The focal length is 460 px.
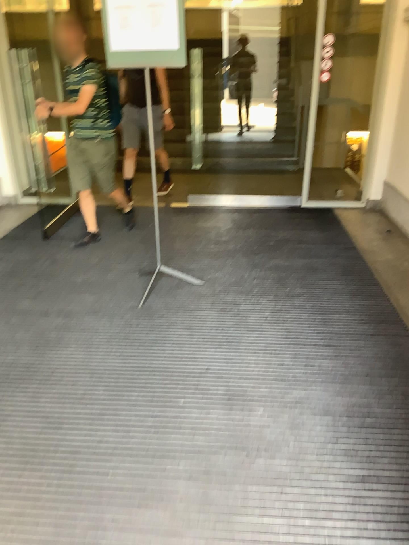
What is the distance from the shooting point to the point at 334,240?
13.0 ft

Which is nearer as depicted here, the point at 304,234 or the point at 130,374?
the point at 130,374

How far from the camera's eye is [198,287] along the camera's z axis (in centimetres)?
317

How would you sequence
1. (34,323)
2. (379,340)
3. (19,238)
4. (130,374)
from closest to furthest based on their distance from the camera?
1. (130,374)
2. (379,340)
3. (34,323)
4. (19,238)

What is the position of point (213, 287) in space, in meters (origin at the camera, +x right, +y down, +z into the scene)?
(0.07, 0.15, 3.17)

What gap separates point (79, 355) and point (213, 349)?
28.6 inches

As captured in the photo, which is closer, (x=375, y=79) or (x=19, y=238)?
(x=19, y=238)

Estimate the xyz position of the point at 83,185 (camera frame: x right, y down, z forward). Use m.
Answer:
(-1.02, -0.69, 3.87)

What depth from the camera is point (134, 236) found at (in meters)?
4.09

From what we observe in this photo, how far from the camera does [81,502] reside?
1.62m

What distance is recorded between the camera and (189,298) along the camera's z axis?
9.94 ft

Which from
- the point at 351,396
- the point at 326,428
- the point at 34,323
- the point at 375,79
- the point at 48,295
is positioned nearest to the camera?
the point at 326,428

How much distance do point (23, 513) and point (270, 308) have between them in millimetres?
1772

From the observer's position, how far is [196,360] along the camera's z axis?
7.90 ft

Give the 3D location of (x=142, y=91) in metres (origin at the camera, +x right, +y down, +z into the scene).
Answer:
(-0.64, -1.83, 4.75)

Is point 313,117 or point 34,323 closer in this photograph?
point 34,323

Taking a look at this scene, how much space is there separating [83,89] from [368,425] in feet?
10.7

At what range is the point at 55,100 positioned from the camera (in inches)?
151

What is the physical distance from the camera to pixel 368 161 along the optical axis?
473 centimetres

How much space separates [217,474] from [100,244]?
2570 mm

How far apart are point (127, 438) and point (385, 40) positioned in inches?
166

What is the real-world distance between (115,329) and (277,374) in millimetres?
990

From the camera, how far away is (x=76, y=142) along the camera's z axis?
379cm
